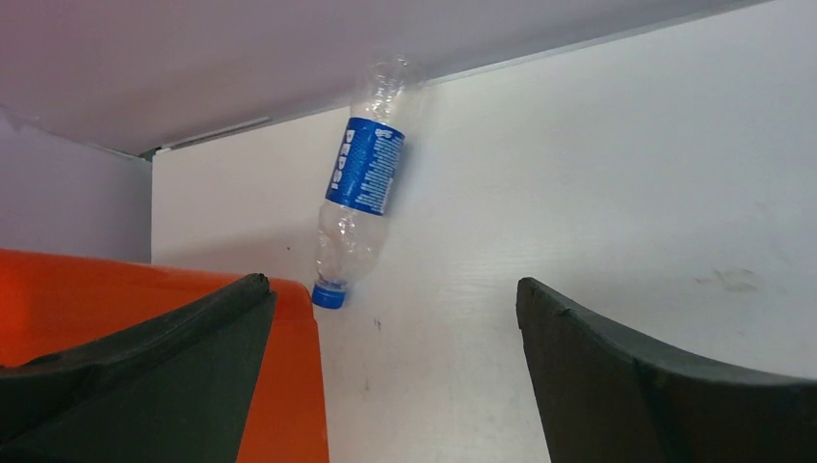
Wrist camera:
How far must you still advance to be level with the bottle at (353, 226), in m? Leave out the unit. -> 0.160
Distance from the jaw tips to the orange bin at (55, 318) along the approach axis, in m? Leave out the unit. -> 0.013
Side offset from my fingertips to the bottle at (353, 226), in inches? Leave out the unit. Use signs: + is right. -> -1.7
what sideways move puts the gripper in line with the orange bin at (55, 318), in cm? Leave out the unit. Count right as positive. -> -16.7
